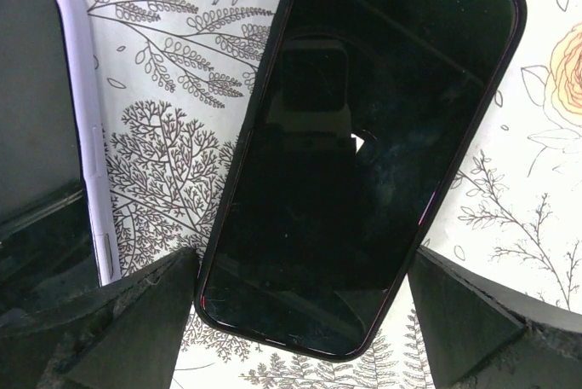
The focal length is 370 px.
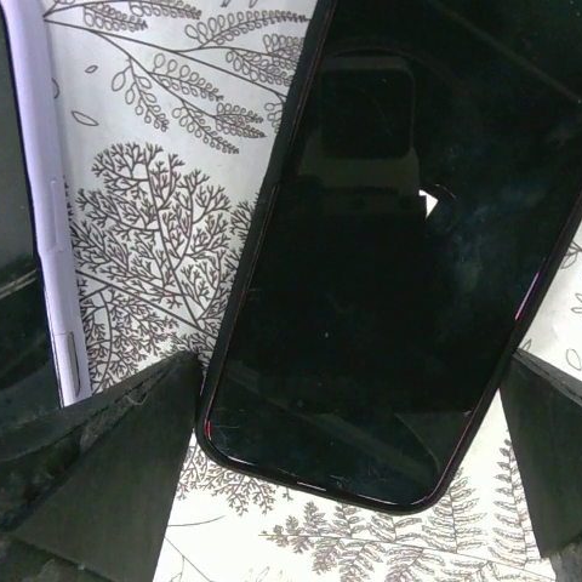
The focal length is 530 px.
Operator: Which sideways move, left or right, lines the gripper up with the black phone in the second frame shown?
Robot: right
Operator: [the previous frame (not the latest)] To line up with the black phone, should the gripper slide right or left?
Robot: right
